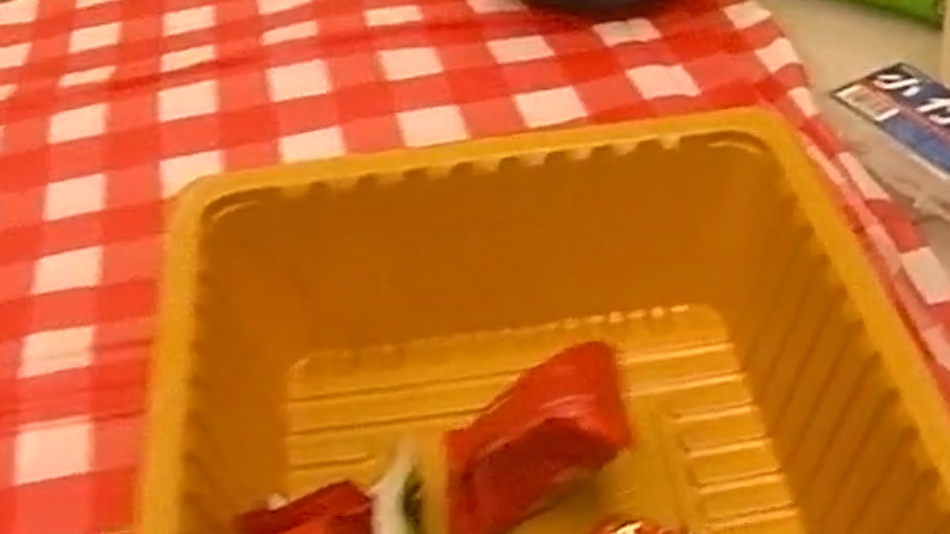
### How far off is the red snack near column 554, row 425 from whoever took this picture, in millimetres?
Roughly 348 mm.

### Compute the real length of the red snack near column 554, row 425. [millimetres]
I'd put the red snack near column 554, row 425 at 63 mm.

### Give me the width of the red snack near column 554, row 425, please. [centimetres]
3.4 cm

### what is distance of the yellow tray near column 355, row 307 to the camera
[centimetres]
I'd estimate 42.8 cm.

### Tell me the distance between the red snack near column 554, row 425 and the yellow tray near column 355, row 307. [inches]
Straight line: 4.1 in.

